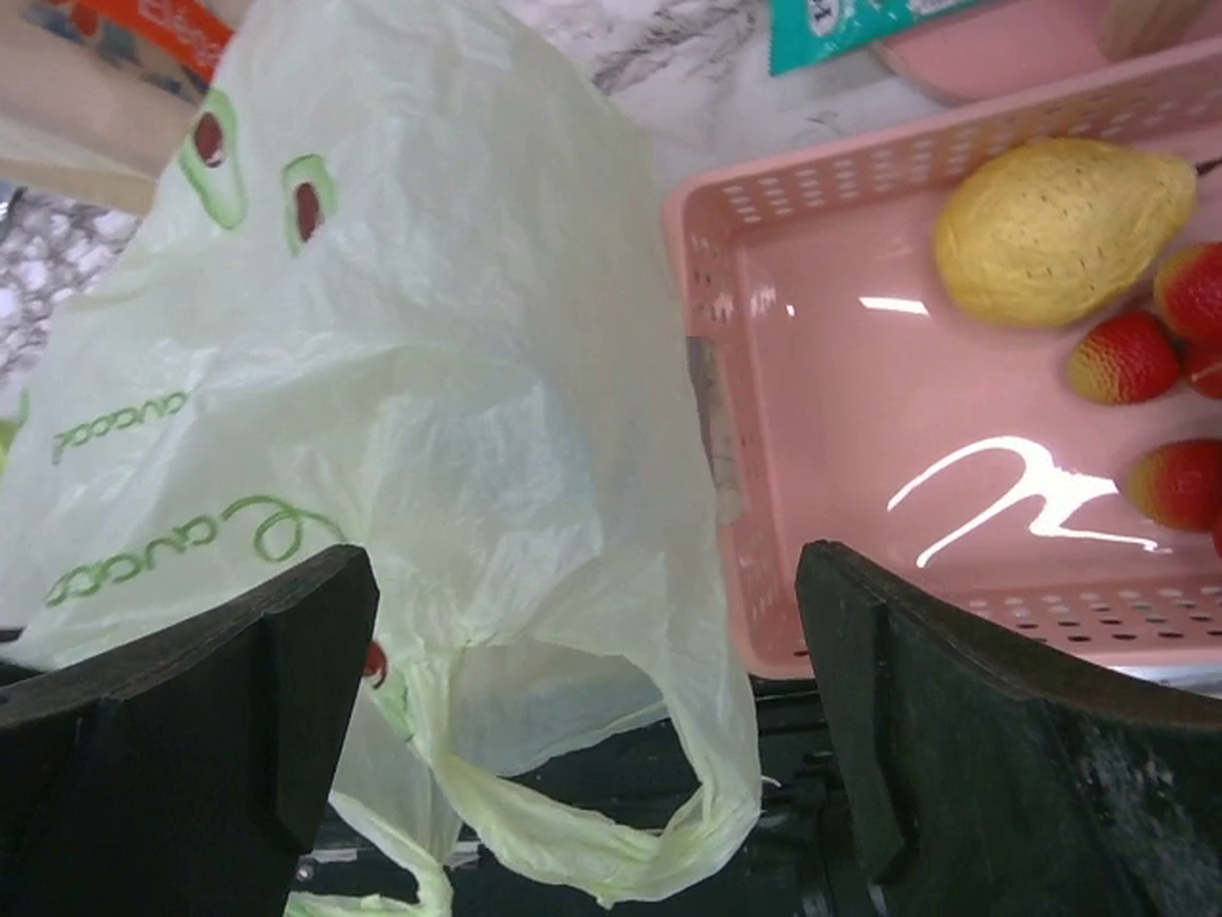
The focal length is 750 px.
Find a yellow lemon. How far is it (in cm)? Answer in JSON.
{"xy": [1058, 224], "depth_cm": 27.1}
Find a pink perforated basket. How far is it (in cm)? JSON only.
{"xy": [884, 425], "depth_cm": 36.2}
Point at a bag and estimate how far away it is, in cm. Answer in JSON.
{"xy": [384, 325], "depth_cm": 20.9}
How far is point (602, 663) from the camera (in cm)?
42.6
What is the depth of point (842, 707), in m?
0.125
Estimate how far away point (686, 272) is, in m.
0.309
